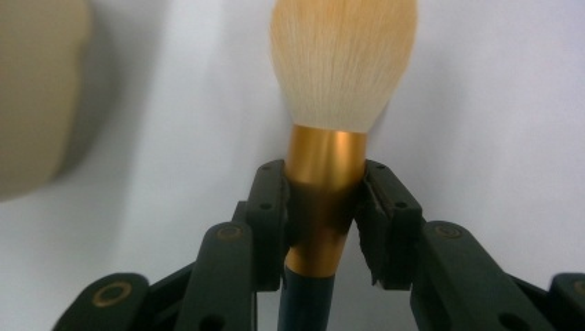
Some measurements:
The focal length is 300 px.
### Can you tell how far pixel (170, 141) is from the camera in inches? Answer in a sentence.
From where the picture was taken, pixel (170, 141) is about 4.4 inches away.

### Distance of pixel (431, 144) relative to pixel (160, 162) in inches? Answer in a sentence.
Measured point to point, pixel (160, 162) and pixel (431, 144) are 4.1 inches apart.

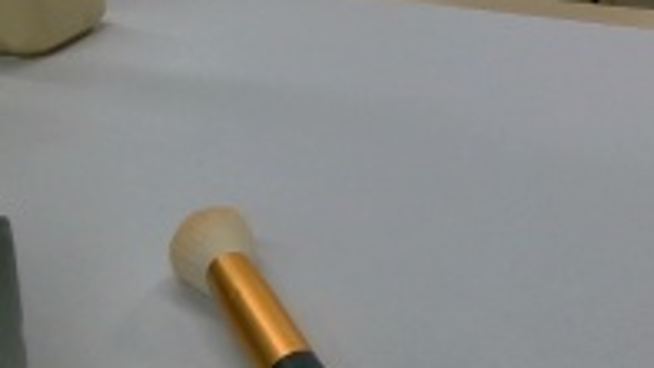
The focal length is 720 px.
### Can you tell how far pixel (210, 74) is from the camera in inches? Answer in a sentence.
From where the picture was taken, pixel (210, 74) is about 15.8 inches away.

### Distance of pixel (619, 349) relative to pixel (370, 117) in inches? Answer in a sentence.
Measured point to point, pixel (370, 117) and pixel (619, 349) are 6.7 inches apart.

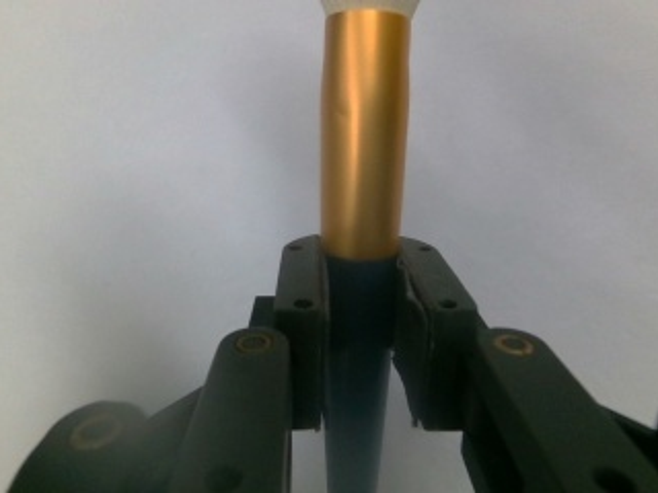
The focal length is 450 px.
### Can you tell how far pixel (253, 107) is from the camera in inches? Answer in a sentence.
From where the picture was taken, pixel (253, 107) is about 6.3 inches away.

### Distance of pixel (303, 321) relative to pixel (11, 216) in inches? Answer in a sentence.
Measured point to point, pixel (11, 216) and pixel (303, 321) are 5.7 inches apart.

